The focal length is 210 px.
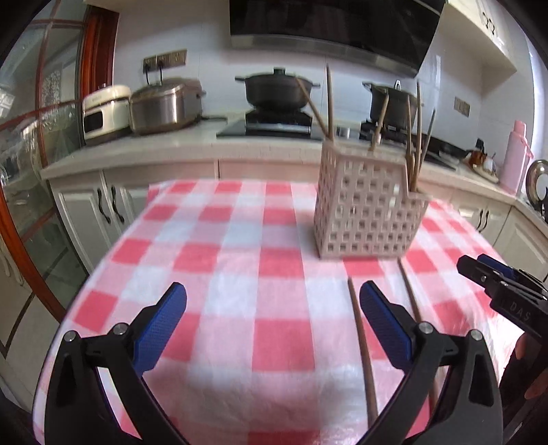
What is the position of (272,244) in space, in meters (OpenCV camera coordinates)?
(-0.001, 0.028, 0.303)

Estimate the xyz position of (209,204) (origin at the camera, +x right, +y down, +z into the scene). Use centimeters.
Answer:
(-12.4, -4.1, 39.9)

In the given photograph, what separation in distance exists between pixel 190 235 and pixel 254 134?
1.104 ft

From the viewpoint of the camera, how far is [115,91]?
544mm

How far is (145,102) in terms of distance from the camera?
52.6 cm

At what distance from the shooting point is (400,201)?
8.78 inches

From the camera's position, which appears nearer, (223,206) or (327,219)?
(327,219)

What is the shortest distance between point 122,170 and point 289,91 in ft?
1.803

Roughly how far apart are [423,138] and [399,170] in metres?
0.985

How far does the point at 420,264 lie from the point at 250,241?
268 millimetres

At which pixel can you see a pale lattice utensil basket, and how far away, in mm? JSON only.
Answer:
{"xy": [363, 212], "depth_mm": 238}

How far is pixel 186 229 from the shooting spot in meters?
0.322

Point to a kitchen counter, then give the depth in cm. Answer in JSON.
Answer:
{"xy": [171, 147], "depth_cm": 43.2}

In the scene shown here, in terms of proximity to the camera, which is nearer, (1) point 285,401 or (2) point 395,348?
(2) point 395,348

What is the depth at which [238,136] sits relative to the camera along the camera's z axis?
0.496 metres

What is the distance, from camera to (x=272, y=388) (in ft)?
0.455

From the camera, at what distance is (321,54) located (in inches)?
29.40

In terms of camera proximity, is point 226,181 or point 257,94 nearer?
point 226,181

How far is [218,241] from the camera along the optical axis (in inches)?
11.90
